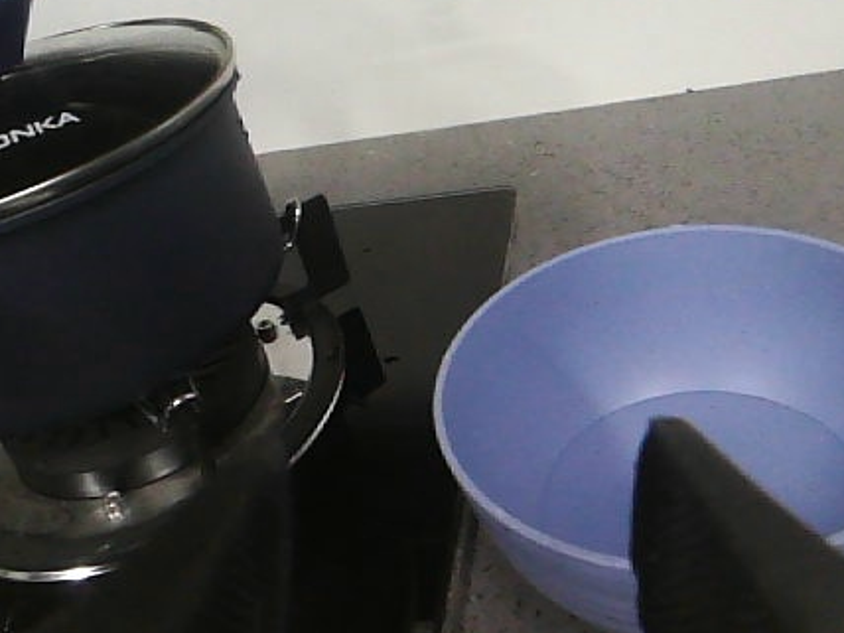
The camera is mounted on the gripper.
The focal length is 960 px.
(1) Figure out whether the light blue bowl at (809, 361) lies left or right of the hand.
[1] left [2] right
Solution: [2] right
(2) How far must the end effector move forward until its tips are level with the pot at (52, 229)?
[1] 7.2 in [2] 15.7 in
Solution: [1] 7.2 in
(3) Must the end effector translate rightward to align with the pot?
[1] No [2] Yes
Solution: [1] No
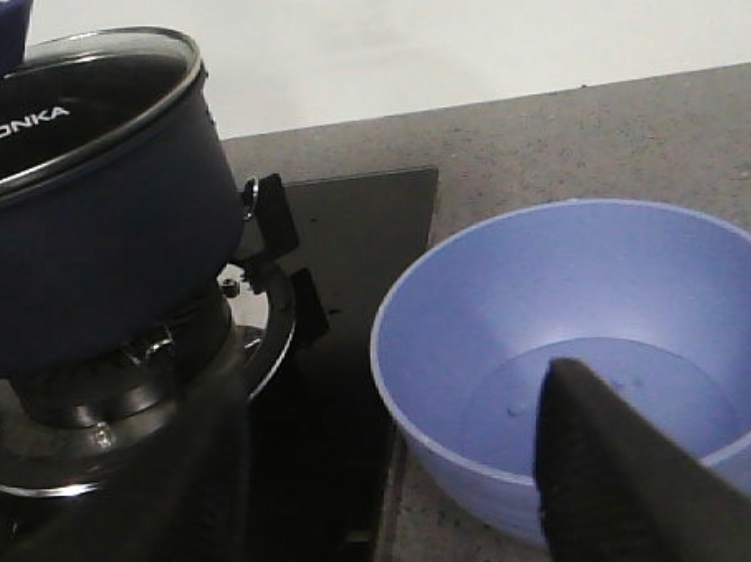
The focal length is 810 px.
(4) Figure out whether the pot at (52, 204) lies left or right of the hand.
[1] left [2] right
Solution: [1] left
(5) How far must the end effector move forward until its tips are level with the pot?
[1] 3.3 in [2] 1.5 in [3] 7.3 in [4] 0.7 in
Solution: [3] 7.3 in
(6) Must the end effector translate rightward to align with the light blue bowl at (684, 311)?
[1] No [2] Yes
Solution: [2] Yes
